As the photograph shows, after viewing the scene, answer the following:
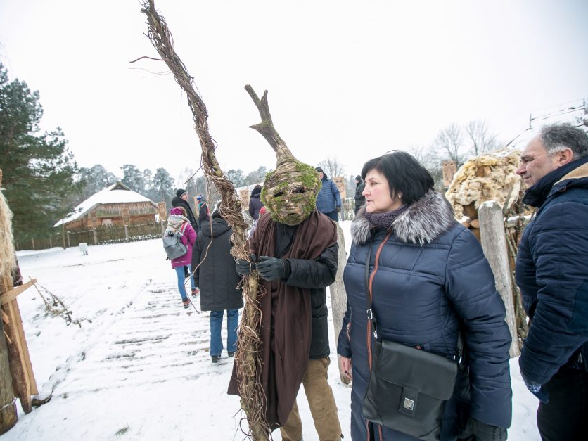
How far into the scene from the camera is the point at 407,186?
1.55 metres

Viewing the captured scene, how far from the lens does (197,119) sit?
1810 mm

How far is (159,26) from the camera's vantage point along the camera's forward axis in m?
1.67

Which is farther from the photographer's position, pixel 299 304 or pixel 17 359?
pixel 17 359

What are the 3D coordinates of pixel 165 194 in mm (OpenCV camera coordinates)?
(-27478, -5542, 58746)

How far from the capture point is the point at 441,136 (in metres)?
46.9

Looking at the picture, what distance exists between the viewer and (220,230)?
11.5ft

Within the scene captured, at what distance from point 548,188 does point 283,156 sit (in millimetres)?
1774

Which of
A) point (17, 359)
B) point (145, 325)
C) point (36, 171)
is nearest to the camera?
point (17, 359)

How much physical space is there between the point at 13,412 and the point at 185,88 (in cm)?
365

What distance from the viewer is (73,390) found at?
333cm

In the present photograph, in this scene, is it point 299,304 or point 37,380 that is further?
point 37,380

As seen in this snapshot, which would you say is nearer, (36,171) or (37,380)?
(37,380)

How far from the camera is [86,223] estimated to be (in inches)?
1080

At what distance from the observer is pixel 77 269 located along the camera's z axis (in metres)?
10.1

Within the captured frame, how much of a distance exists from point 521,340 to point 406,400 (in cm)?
284

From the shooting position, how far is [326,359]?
216 centimetres

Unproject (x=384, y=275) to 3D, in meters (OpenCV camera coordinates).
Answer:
(0.47, 0.29, 1.49)

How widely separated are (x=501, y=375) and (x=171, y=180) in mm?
65746

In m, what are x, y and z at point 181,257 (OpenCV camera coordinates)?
(-2.38, 0.79, 5.80)

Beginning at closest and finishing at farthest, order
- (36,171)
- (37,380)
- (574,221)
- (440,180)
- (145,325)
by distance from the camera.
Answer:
(574,221)
(37,380)
(145,325)
(36,171)
(440,180)

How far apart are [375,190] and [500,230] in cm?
204

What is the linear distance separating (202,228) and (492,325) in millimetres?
3118
